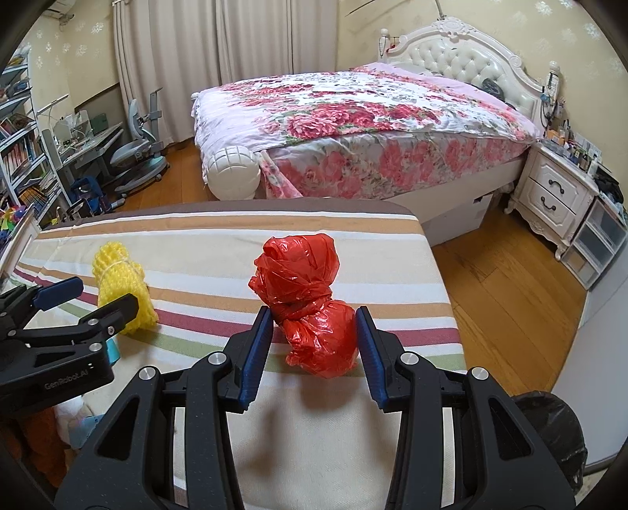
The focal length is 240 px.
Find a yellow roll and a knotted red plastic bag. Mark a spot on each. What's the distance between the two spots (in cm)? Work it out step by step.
Yellow roll: at (118, 275), depth ~ 13.2 cm
Knotted red plastic bag: at (306, 275), depth ~ 11.4 cm
Difference across the image ~ 13.8 cm
Depth difference = 13.2 - 11.4 = 1.8 cm
Straight-line distance = sqrt(difference across the image**2 + depth difference**2) = sqrt(13.8**2 + 1.8**2) = 13.9 cm
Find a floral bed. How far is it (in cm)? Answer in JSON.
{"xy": [373, 118], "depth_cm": 50.4}
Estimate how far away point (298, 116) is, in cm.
45.3
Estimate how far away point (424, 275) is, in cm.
17.7
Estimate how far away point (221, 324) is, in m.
0.156
